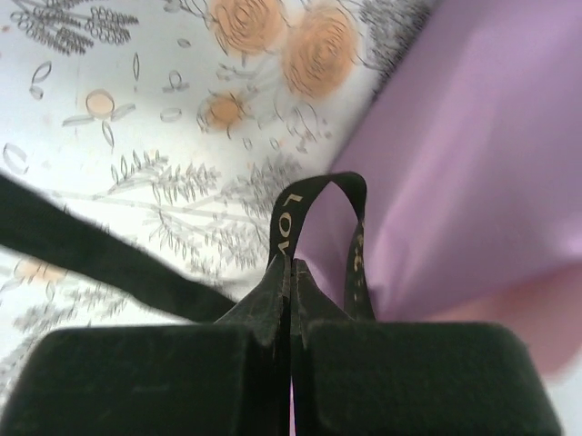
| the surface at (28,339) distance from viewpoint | 16.5cm |
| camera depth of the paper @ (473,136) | 16.2cm |
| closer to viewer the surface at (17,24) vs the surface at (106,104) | the surface at (17,24) |
